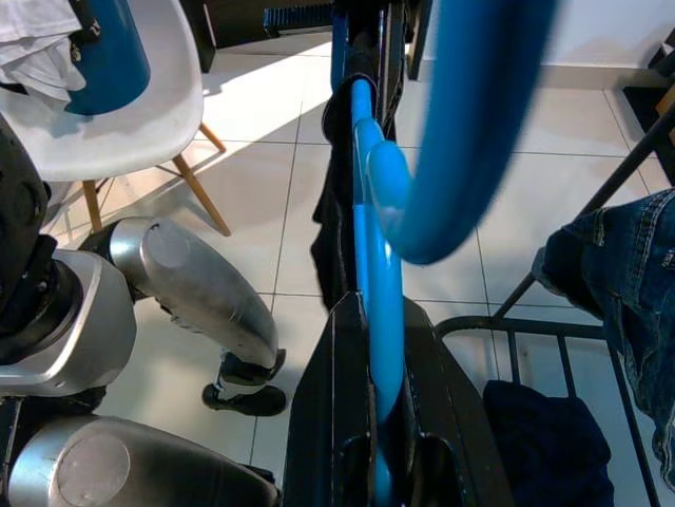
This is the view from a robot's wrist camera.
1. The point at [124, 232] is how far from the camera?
approximately 43 cm
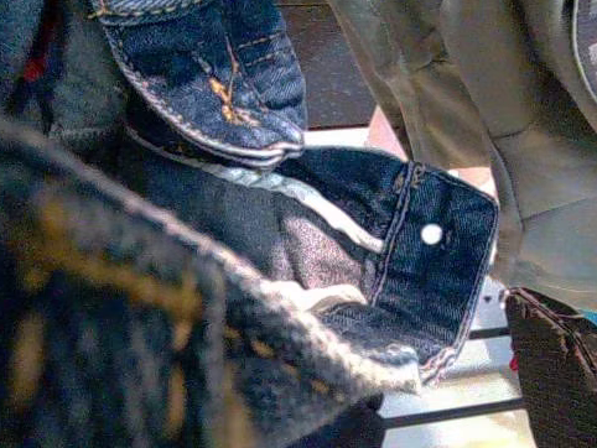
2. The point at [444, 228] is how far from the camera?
approximately 19 cm
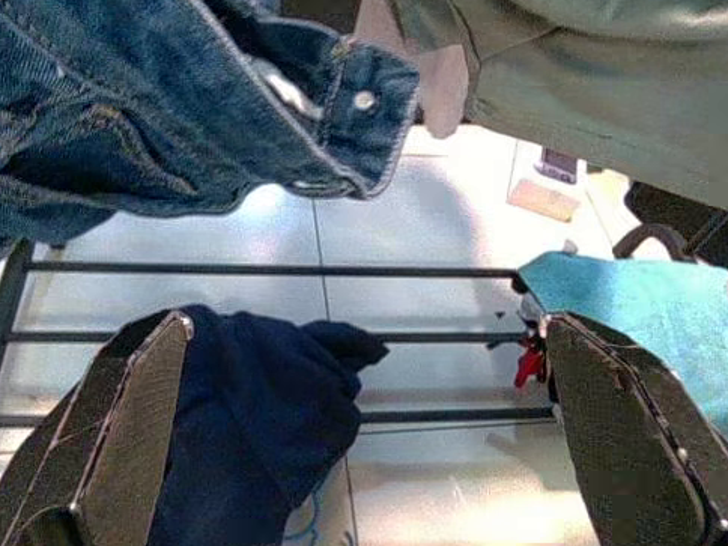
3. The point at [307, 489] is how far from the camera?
approximately 67 cm
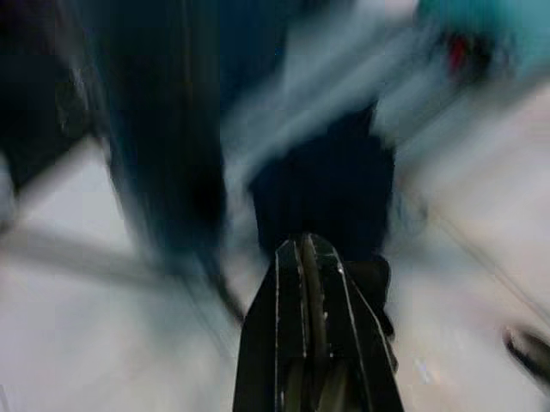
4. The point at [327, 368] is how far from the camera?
approximately 6 cm
